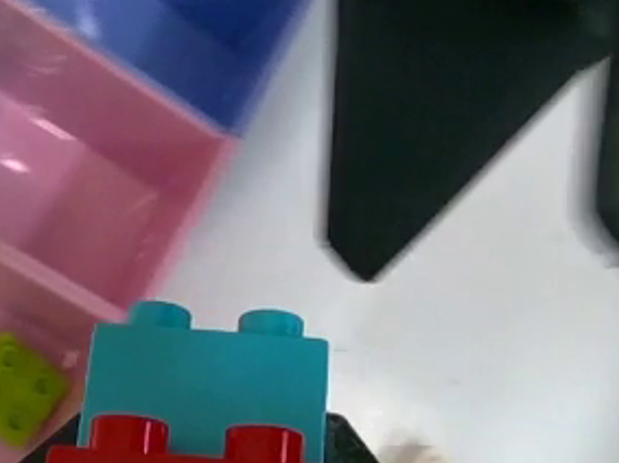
The depth of the surface at <552, 335> is 439 mm.
Measured in 3D, the distance from the surface at <552, 335> to the surface at <390, 256> is 305 mm.
The camera sees the surface at <298, 191> at a depth of 389 mm.
Between the surface at <184, 173> and the surface at <449, 400>, the greater distance from the camera belongs to the surface at <449, 400>.
The depth of the surface at <335, 57> is 157 mm.
Of the surface at <390, 256> and the surface at <318, 158>, the lower depth value goes to the surface at <390, 256>.
